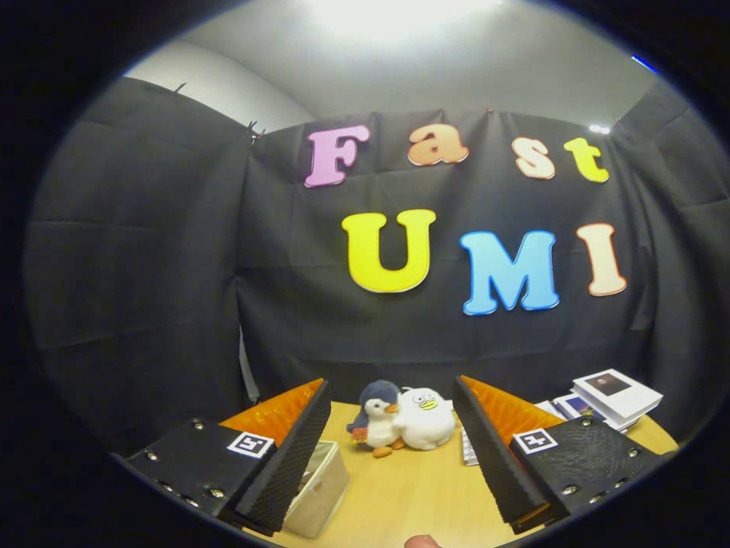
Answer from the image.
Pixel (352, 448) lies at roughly 19.4 inches from the camera.
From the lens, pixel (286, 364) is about 36.8 inches away.
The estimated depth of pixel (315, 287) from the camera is 36.5 inches.
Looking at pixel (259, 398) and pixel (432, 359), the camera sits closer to pixel (432, 359).
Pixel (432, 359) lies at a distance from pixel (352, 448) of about 17.4 inches.
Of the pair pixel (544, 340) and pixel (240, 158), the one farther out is pixel (240, 158).
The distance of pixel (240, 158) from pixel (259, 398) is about 51.9 inches.
